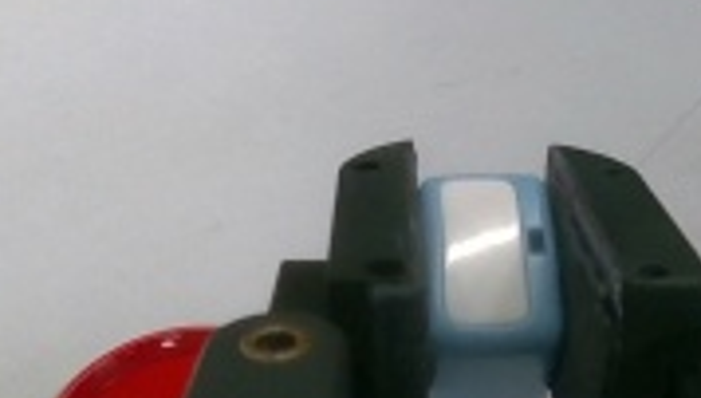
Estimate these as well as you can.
Input: Estimate the camera's range to the spot at pixel 608,49.
Output: 404 millimetres.
Input: From this vantage point, how far off is the blue-and-white stamp at 486,317?
Output: 94 millimetres.
Input: How far from the camera would you say the spot at pixel 139,57 is?
Output: 344 millimetres.
Input: Give me the direct distance from the blue-and-white stamp at 486,317 to the spot at pixel 277,352.
Output: 27 millimetres.
Input: distance from camera to the spot at pixel 517,269?
Output: 97 millimetres.
Input: Which of these two is further from the camera: the spot at pixel 277,352, the spot at pixel 230,269?
Output: The spot at pixel 230,269.
Input: Camera-to-spot at pixel 155,238 range?
Output: 271 millimetres.
Input: Now find how far the spot at pixel 608,49 is from the spot at pixel 301,246.
Output: 206 millimetres.
